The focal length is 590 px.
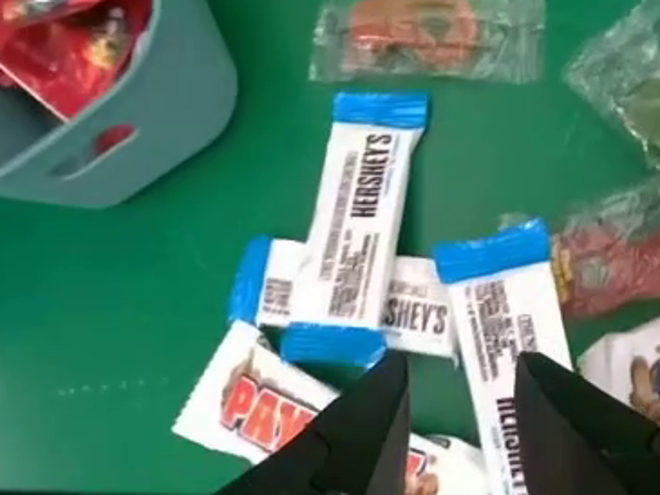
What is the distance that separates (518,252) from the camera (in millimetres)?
160

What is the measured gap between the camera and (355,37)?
0.21 meters

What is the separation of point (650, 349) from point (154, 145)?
0.17 meters

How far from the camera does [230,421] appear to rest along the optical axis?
0.19 meters

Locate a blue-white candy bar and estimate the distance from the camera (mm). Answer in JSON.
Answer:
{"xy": [499, 342], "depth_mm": 157}

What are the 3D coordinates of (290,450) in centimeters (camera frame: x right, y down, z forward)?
(-0.5, 2.4, 6.9)

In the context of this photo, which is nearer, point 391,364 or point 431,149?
point 391,364

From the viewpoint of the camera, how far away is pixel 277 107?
22.3 centimetres

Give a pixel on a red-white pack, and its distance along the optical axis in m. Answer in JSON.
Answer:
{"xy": [248, 410], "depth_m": 0.189}

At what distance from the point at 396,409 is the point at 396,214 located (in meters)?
0.11

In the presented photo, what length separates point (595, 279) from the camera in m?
0.16

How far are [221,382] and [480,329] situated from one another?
0.09 meters

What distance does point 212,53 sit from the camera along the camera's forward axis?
0.21 meters

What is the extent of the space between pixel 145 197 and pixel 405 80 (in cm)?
11.3

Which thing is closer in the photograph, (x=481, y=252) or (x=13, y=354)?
(x=481, y=252)

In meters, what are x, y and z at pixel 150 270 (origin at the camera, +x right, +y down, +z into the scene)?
(-0.069, 0.009, 0.234)

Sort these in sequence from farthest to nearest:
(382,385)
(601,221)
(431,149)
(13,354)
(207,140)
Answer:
(13,354) > (207,140) > (431,149) > (601,221) > (382,385)

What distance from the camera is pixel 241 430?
0.621 feet

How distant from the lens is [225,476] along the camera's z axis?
0.669 feet
